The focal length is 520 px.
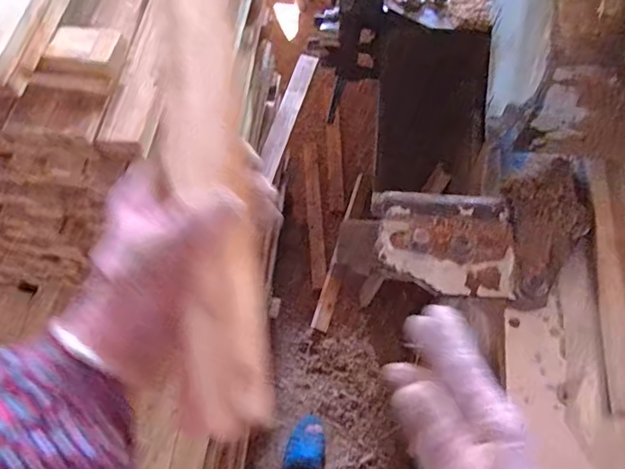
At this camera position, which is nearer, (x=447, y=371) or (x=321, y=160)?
(x=447, y=371)

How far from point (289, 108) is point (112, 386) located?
0.84 metres

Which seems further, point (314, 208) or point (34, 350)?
point (314, 208)

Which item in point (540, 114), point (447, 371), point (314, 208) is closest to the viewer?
point (447, 371)

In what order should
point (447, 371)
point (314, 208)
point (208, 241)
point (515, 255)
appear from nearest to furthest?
point (208, 241) → point (447, 371) → point (515, 255) → point (314, 208)

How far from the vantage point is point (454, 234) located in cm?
55.2

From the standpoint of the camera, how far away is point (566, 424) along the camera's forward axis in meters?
0.48

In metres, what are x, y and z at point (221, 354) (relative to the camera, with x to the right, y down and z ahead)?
(-0.054, 0.072, 0.313)

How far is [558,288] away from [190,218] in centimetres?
42.3

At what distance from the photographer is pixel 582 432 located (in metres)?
0.47

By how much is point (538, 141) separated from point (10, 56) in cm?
50.2

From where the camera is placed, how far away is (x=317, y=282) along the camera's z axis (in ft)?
4.78

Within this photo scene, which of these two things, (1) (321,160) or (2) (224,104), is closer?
(2) (224,104)

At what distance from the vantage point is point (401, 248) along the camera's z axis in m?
0.56

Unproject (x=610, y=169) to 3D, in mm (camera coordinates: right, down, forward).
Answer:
(344, -75, 581)

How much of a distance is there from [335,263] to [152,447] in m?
0.72

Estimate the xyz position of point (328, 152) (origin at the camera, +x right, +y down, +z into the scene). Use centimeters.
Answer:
(5.2, -26.0, 163.2)

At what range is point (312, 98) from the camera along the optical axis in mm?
1771

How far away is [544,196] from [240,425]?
42.4 cm

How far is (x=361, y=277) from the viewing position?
143.1 cm

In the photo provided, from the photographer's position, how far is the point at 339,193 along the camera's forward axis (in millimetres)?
1572

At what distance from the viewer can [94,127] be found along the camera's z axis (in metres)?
0.51

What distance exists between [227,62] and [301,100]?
75.4 centimetres
